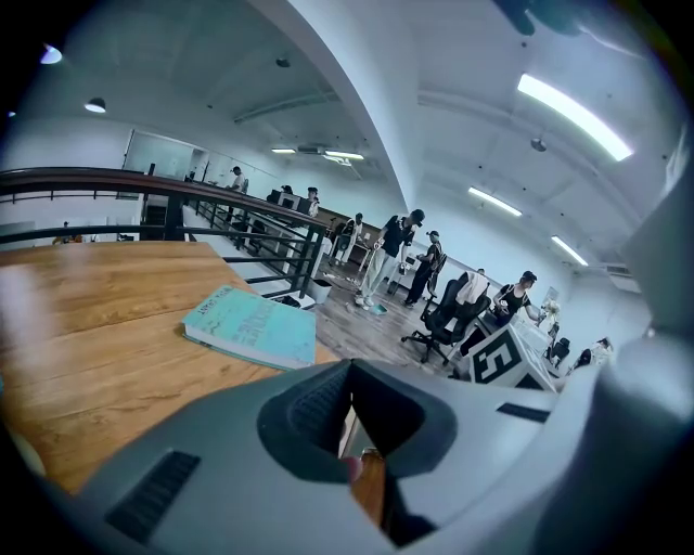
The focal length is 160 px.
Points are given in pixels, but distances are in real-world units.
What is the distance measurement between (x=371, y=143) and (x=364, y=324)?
221.0cm

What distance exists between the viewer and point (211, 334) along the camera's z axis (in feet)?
0.72

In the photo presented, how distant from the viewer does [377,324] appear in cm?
214.5

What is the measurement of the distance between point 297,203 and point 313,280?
1.18 metres

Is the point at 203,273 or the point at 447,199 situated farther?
the point at 447,199

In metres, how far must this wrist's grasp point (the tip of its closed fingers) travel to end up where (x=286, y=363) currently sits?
0.21

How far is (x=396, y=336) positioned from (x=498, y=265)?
11.525 feet

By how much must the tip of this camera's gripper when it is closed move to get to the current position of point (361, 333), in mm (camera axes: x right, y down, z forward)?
(150, 586, 1709)

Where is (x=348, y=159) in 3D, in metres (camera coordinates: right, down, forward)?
(0.019, -3.052, 3.695)

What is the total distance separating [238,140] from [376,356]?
6.89 meters

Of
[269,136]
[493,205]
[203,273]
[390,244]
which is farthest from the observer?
[269,136]

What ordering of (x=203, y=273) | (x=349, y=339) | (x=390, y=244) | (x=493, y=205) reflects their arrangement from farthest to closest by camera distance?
(x=493, y=205) > (x=390, y=244) > (x=349, y=339) > (x=203, y=273)

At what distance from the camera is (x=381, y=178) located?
13.568 feet

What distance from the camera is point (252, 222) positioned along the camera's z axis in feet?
7.82

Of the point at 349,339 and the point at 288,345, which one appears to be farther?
the point at 349,339

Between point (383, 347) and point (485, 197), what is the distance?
3.35 m

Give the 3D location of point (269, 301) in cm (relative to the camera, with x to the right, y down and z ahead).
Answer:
(-19.3, 6.0, 37.9)

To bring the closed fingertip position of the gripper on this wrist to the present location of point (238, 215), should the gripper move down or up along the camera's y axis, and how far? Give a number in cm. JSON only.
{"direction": "up", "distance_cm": 118.3}

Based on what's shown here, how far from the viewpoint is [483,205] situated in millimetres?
3176

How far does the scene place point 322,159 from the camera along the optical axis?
462.3cm

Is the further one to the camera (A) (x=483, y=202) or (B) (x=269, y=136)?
(B) (x=269, y=136)

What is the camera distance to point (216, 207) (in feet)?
9.22

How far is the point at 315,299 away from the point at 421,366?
1.46 metres

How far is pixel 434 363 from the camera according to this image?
5.566 feet

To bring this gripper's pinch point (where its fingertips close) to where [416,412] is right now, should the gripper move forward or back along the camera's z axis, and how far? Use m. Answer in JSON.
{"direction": "back", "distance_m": 0.061}

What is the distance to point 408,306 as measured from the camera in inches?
129.62

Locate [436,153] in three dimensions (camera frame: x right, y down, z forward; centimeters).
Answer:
(185.2, -261.0, 269.1)
